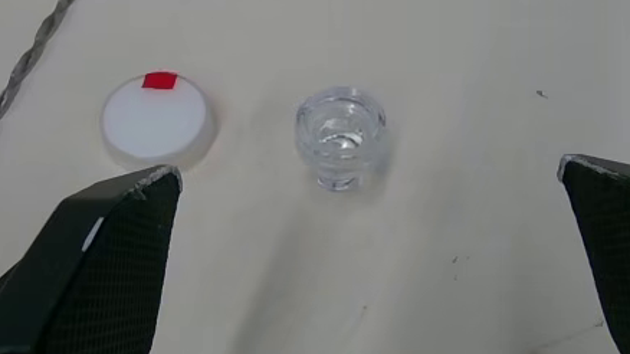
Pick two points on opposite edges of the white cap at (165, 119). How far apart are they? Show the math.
True span ≈ 3.8 cm
Edge pixels: (99, 121), (214, 118)
Span in pixels = √((214 − 99)² + (121 − 118)²) = 115 px
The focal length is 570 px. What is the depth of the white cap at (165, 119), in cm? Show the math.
Distance = focal length × true span ÷ span in pixels = 570 × 3.8 ÷ 115 = 18.8 cm
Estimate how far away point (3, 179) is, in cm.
18.2
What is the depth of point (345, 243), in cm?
17.3
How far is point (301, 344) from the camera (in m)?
0.156
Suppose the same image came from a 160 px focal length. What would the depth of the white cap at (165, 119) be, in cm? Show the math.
Distance = focal length × true span ÷ span in pixels = 160 × 3.8 ÷ 115 = 5.3 cm
